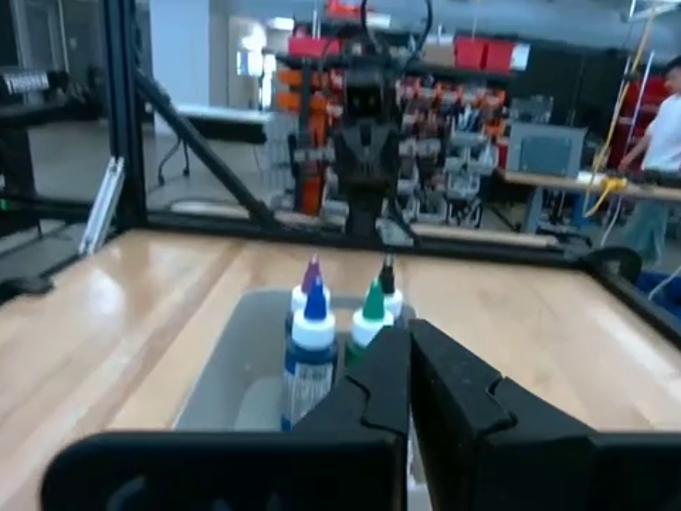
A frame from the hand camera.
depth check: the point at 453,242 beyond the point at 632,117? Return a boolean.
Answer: false
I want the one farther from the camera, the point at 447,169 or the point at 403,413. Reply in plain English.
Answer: Looking at the point at 447,169 and the point at 403,413, the one further back is the point at 447,169.
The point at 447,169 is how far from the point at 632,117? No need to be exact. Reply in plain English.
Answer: The actual distance between the point at 632,117 and the point at 447,169 is close to 2.4 metres.
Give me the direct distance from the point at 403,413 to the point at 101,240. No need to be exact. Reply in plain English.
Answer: The vector from the point at 403,413 to the point at 101,240 has a length of 0.7 metres.
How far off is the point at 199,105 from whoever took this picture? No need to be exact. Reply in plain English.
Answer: Along the camera's viewing axis, the point at 199,105 is 4.6 metres out.
